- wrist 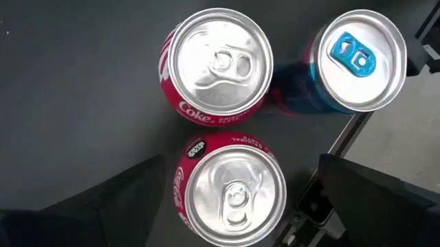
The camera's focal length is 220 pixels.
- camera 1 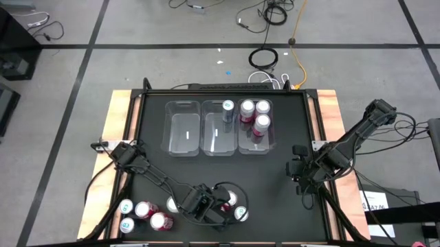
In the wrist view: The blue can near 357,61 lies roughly 3.2 inches from the fingertips.
